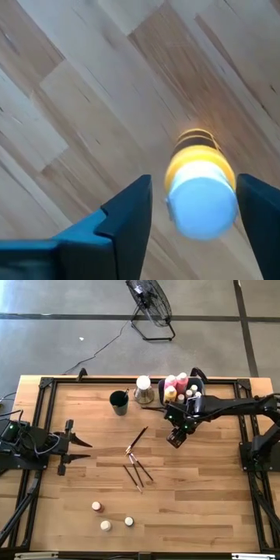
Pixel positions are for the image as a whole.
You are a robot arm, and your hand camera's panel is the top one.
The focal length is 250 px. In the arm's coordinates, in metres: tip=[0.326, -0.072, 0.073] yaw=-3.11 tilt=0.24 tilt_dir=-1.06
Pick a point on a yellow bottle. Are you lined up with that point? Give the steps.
Yellow bottle: at (200, 187)
Going straight down, the gripper lands at: (199, 182)
Offset right in the image ~ 0.000 m
Offset up in the image ~ 0.004 m
Image right, in the arm's axes = (cos(yaw), sin(yaw)) = (cos(-3.11), sin(-3.11)) = (-1.000, -0.032)
Image up, in the arm's axes = (-sin(yaw), cos(yaw)) = (0.032, -1.000)
Move = offset right * image right + offset up * image up = 0.000 * (-1.000, -0.032) + 0.004 * (0.032, -1.000) = (0.000, -0.004) m
New position = tip + move = (0.326, -0.072) + (0.000, -0.004) = (0.326, -0.076) m
Distance to move = sqrt(0.000**2 + (-0.004)**2) = 0.004 m
Lined up (within 0.02 m)? 0.004 < 0.02, so yes
